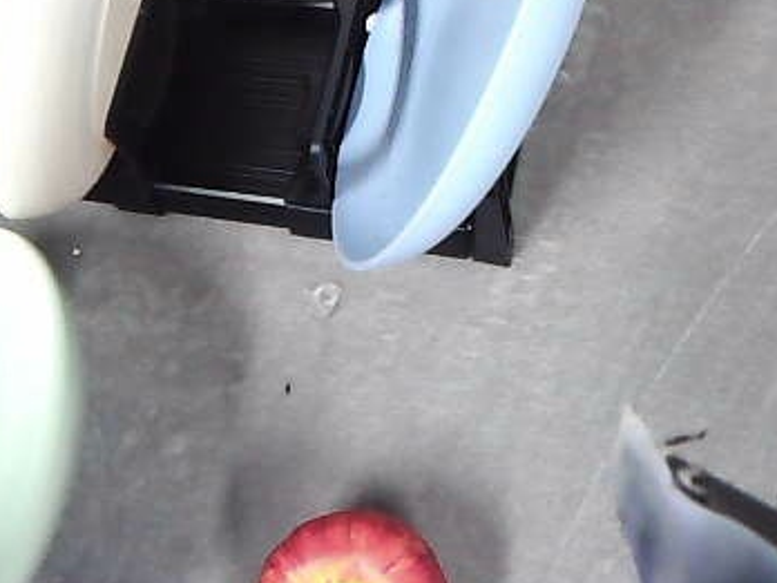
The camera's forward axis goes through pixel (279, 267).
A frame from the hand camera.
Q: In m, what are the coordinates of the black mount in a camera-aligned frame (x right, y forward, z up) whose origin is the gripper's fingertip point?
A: (-0.024, 0.349, 0.100)
